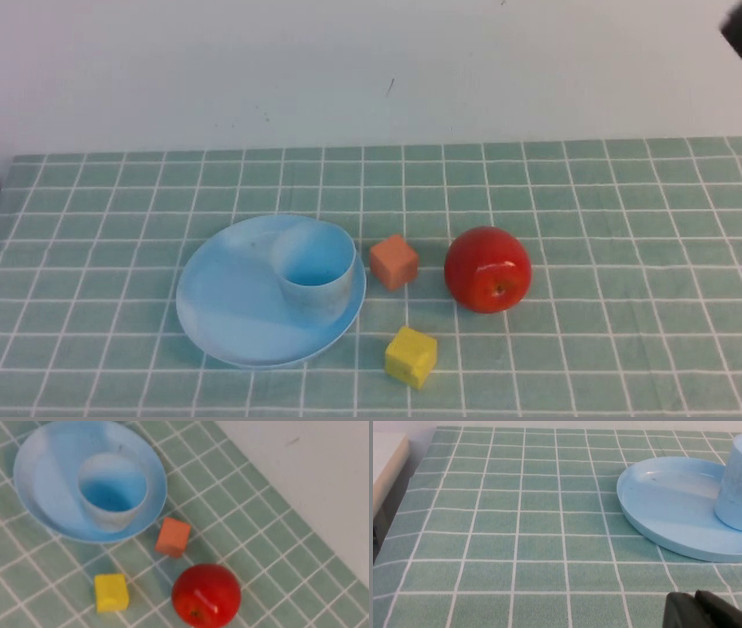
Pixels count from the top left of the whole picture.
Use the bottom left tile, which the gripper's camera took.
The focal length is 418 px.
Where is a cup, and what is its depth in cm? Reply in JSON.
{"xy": [112, 490], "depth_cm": 56.3}
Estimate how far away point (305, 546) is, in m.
0.631
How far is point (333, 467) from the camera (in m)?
0.552
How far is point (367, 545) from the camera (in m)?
0.587
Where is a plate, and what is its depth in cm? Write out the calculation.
Position in the image: (41, 466)
Opposite edges: (22, 443), (159, 514)
Apparent size = sqrt((159 - 22)^2 + (514 - 443)^2) = 154 px
Physical size ≈ 19.3 cm
Distance from the camera = focal length * physical size / apparent size = 418 * 19.3 / 154 = 52.4 cm
